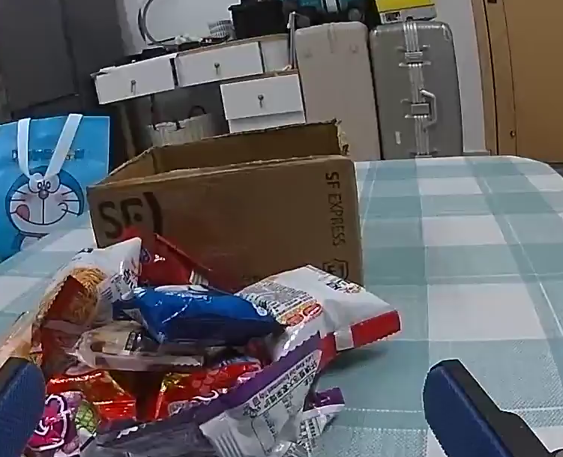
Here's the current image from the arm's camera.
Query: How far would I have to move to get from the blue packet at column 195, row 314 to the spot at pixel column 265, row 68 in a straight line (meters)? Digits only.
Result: 2.068
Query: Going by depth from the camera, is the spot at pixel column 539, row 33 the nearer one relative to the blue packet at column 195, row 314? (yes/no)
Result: No
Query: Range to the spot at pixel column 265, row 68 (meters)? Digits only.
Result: 2.123
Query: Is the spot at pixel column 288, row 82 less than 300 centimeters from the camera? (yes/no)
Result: Yes
